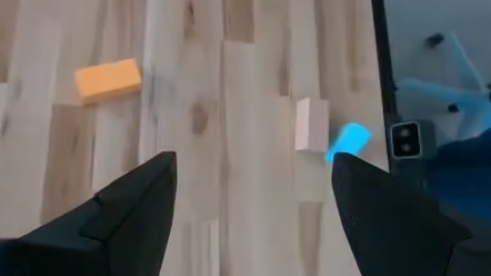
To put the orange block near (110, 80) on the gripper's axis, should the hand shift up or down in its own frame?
down
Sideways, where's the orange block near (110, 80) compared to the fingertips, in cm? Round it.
13cm to the left
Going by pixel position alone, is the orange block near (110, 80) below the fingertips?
no
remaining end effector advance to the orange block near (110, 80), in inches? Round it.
approx. 10in
